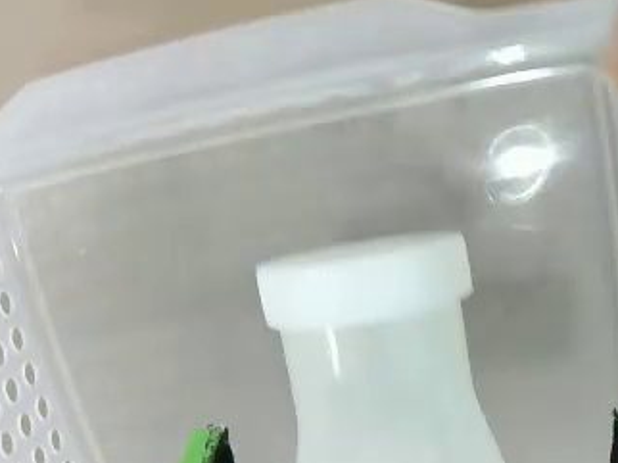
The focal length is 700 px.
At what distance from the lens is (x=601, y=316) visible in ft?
0.637

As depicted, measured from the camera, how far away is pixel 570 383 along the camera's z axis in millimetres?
200

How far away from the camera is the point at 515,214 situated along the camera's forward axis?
190mm

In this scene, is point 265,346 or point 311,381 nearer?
point 311,381

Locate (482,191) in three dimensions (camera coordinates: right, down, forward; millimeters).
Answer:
(48, -11, 190)

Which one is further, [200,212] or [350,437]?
[200,212]

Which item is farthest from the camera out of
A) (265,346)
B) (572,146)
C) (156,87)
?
(265,346)

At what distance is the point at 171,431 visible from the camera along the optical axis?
21.5cm

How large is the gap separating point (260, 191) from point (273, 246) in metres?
0.016

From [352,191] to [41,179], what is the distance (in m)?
0.093

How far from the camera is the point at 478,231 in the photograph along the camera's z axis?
192 mm

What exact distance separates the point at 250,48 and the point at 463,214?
0.096 m

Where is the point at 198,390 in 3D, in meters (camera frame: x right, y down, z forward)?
(-0.035, 0.049, 0.211)

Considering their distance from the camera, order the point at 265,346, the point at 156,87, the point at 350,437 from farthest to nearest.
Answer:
the point at 265,346
the point at 350,437
the point at 156,87

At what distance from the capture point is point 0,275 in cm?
19.5

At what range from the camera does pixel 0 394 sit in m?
0.183

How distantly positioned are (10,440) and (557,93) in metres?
0.184

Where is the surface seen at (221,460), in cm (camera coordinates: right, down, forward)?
(-1.8, 4.5, 13.2)

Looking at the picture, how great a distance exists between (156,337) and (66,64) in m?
0.086

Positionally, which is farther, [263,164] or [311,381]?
[263,164]

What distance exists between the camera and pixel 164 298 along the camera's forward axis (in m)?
0.205

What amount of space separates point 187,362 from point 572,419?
12.2cm

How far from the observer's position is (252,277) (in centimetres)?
20.1
